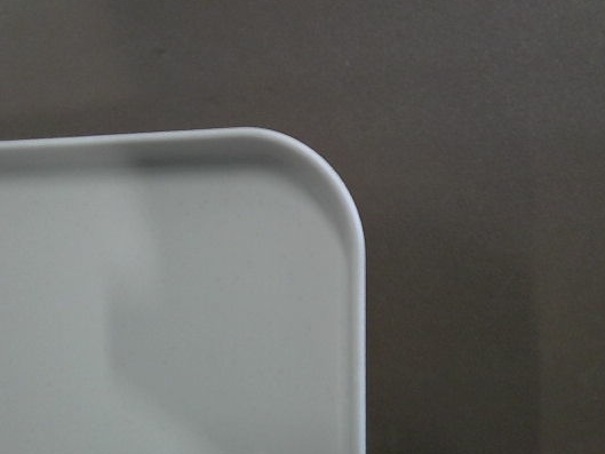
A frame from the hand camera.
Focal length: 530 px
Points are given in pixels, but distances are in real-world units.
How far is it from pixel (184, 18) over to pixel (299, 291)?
107mm
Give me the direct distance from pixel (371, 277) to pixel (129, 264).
Approximately 87mm.
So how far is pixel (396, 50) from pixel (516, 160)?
About 53mm apart.
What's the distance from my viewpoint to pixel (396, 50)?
Its depth is about 175mm.
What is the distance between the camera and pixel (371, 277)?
Its depth is about 180mm.
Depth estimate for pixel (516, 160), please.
I'd say 167mm.
